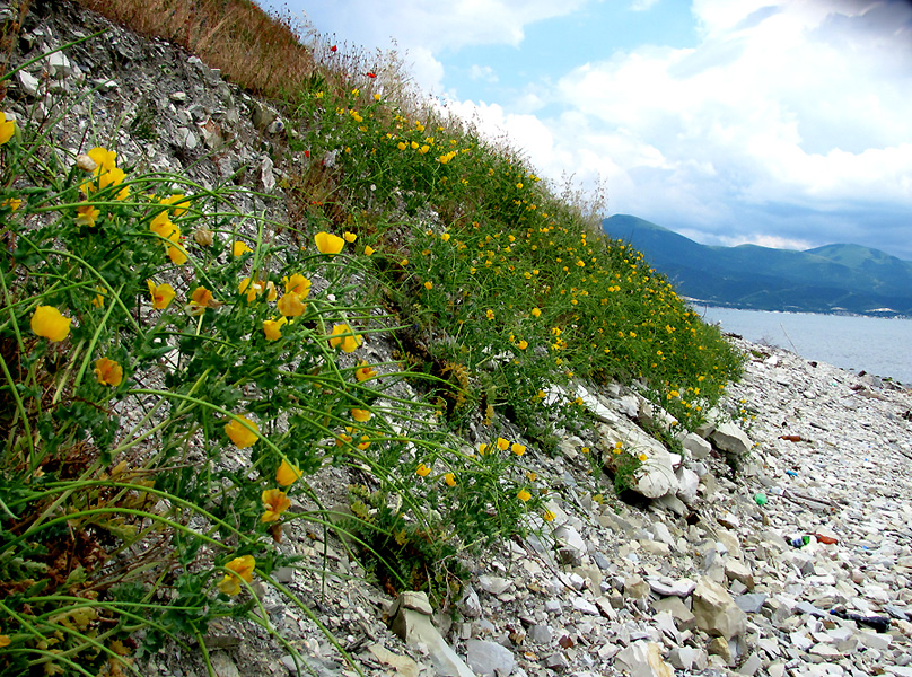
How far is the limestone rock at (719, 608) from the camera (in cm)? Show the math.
Endpoints: (710, 579), (710, 634)
Actual size ≈ 27.8 cm
Apparent size = 634 - 579 = 55 px
Focal length ≈ 540 px
Distance = focal length × actual size / apparent size = 540 × 27.8 / 55 = 272.9 cm
